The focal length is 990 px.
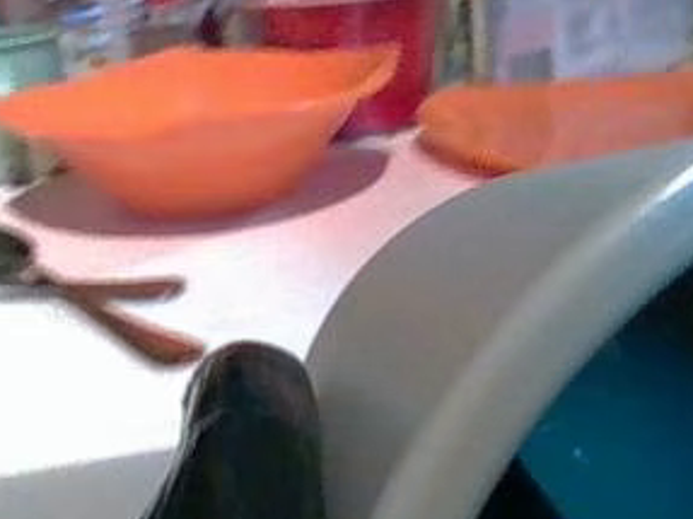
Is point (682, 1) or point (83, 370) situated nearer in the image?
point (83, 370)

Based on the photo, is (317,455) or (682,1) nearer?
(317,455)

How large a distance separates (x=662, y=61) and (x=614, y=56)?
0.111 ft

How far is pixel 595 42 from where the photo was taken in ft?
1.983

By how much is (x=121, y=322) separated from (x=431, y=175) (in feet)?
0.658

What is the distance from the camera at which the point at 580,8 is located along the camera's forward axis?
59.6cm

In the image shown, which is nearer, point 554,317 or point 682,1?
point 554,317

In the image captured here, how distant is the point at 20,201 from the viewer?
19.39 inches

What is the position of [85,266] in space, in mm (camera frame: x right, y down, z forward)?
(-107, 3, 396)

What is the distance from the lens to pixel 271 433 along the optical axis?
2.87 inches

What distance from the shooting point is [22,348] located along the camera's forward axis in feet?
1.060

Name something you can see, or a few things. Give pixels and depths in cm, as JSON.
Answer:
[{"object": "blue mug", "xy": [674, 452], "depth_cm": 13.3}]

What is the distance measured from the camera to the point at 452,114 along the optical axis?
0.539 meters

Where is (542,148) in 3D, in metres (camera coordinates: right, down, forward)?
(0.094, -0.054, 0.494)

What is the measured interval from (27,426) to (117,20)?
396mm

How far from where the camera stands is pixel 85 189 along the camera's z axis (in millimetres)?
503

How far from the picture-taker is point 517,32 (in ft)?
1.932

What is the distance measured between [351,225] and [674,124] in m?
0.206
